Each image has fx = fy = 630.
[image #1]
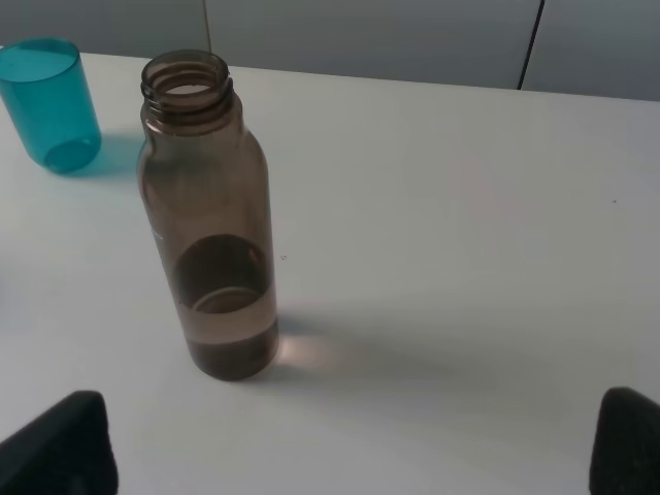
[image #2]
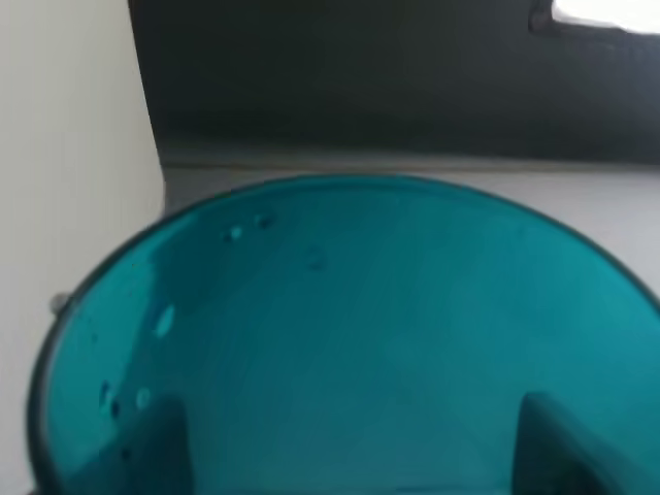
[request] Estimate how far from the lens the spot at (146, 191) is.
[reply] 54.2 cm.
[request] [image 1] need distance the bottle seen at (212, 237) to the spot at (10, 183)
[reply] 31.3 cm.
